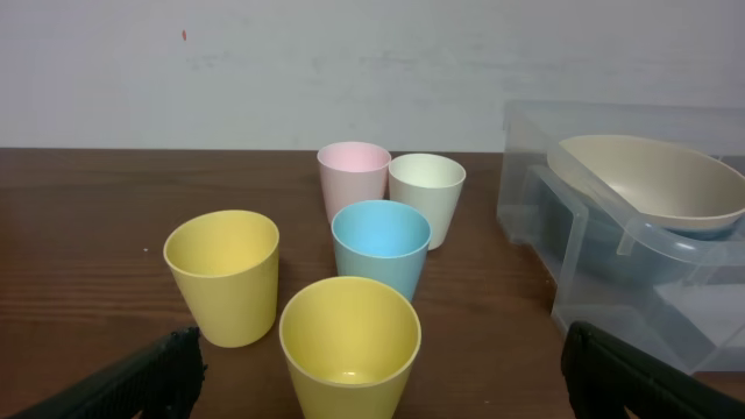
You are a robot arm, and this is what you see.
**Looking at the image, how far left or right of the fingertips is the blue cup at x=381, y=231? Reply in plain English.**
5 mm right to line up with the blue cup at x=381, y=231.

**How far left or right of the fingertips is the container at x=650, y=281? Reply in plain English.**
It's 176 mm right.

**What's the left-right separation from the fingertips to the yellow cup at x=221, y=250? Reply in plain English.**
119 mm left, approximately.

**Advance the TCP 100 mm along its approach direction: would it remain short of the yellow cup at x=221, y=250? Write 1 for yes and 0 for no.**
1

**how far ahead along the gripper direction is the blue cup at x=381, y=231
Reply in plain English.**
Around 211 mm to go.

**What is the distance between the camera and the container at x=650, y=281? Reply in plain English.**
It's roughly 240 mm from the lens.

